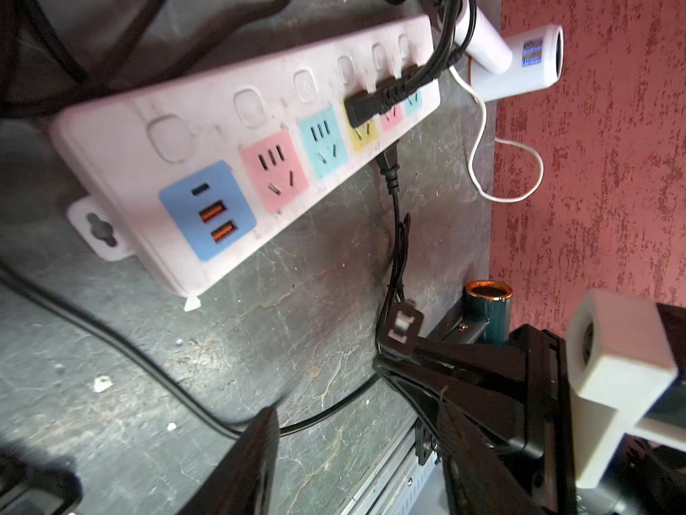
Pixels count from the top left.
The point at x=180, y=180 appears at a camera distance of 12.7 cm.
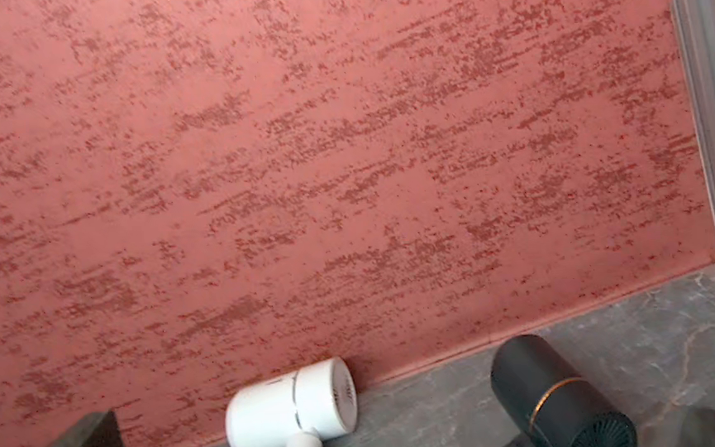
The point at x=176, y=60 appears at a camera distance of 51.5 cm.
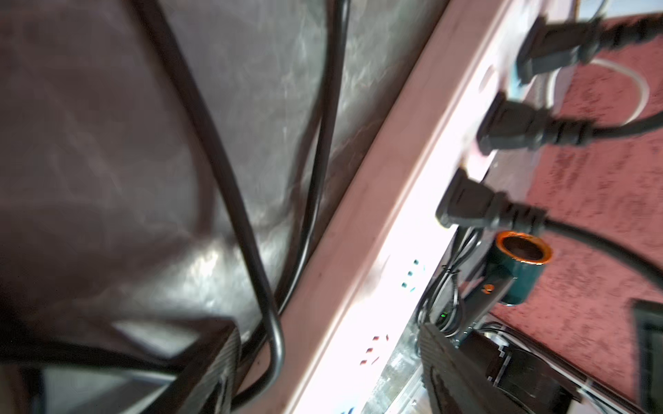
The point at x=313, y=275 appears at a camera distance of 9.9 cm.
